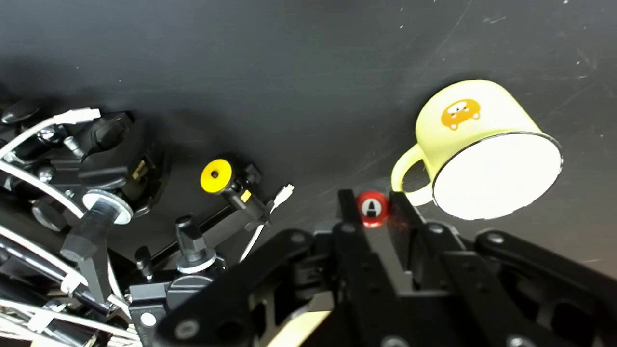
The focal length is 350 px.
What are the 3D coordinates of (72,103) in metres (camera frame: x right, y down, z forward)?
(-0.214, -0.065, 0.319)

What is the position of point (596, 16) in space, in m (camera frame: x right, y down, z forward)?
(0.220, -0.122, 0.272)

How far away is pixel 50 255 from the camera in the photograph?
11.35 inches

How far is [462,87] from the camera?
0.966ft

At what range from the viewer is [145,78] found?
0.303m

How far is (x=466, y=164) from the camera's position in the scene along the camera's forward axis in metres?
0.260

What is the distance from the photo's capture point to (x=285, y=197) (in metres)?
0.399

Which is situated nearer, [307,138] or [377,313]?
[377,313]

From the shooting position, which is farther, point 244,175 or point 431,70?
point 244,175

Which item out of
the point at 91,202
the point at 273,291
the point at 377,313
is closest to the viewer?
the point at 377,313

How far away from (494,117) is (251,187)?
231 mm

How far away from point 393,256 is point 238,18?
372mm

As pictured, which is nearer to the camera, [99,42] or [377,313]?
[377,313]

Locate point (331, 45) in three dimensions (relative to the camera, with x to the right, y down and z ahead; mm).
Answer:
(17, -105, 285)

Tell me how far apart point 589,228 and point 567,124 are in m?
0.205

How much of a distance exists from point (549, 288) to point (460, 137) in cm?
17.5

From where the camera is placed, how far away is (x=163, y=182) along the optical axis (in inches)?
11.70

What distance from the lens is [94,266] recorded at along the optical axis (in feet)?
0.817

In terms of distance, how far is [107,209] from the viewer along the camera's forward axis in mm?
253

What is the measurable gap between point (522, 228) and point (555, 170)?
0.757 ft

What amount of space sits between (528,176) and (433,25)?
0.137 metres

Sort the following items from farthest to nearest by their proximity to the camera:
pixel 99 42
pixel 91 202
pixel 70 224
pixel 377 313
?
pixel 70 224, pixel 99 42, pixel 91 202, pixel 377 313

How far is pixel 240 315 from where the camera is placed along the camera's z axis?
87mm
